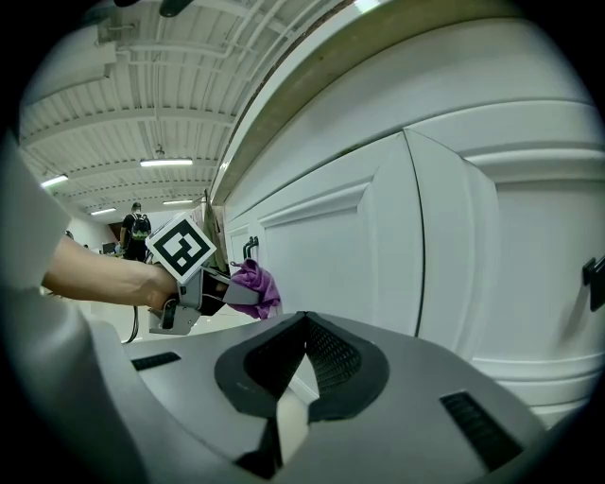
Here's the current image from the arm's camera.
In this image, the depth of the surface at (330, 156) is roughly 0.13 metres.
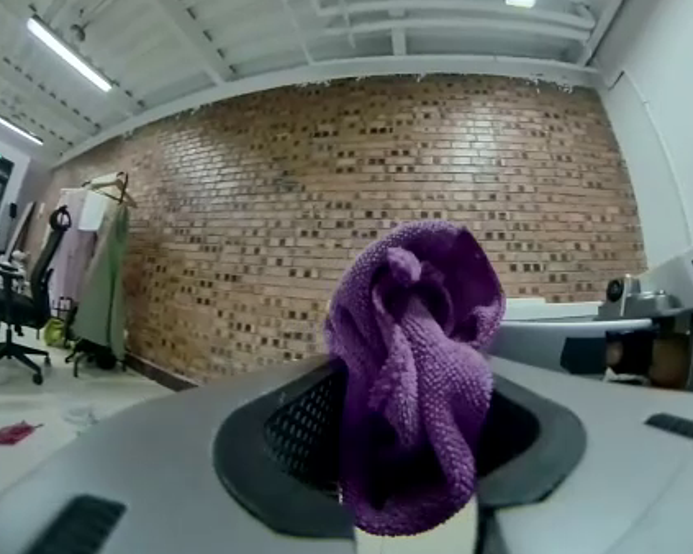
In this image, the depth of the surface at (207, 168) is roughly 1.82 metres.
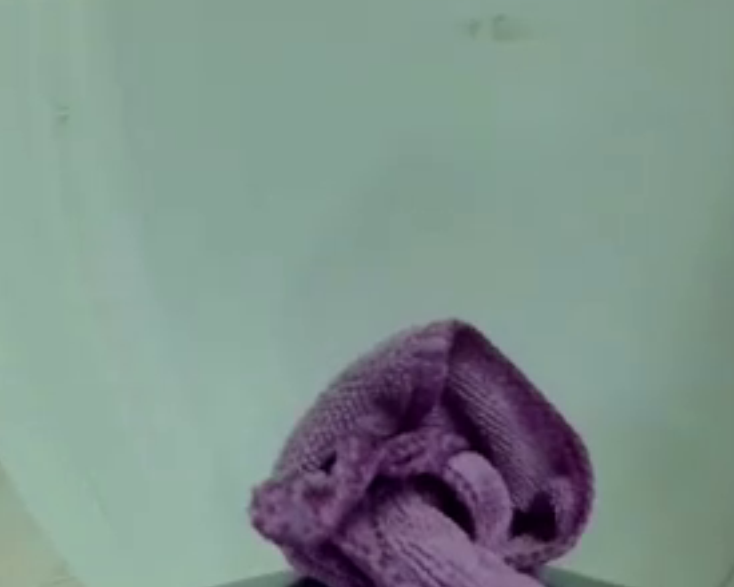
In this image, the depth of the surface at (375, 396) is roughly 0.09 metres.
